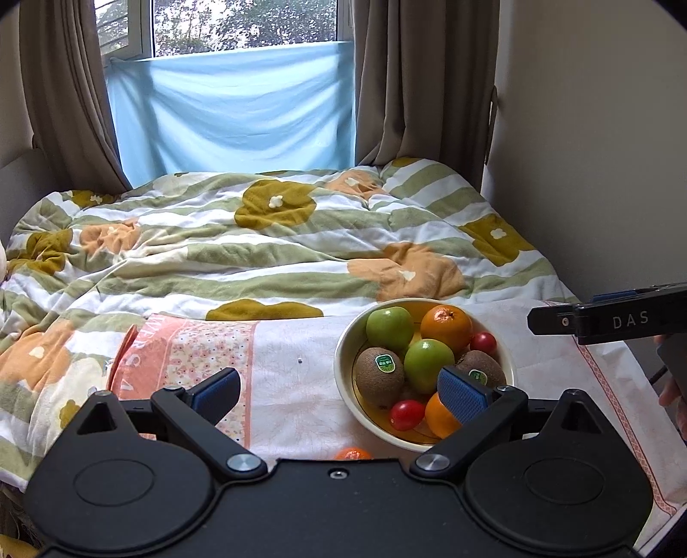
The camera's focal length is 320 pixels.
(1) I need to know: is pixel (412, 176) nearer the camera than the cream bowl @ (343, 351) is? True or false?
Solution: False.
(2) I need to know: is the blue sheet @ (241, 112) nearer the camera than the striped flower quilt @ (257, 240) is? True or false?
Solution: False.
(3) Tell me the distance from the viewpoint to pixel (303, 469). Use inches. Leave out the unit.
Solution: 2.4
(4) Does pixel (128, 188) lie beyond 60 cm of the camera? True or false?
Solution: True.
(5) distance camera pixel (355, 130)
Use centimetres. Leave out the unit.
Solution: 126.9
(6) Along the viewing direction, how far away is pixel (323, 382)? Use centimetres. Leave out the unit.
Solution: 34.4
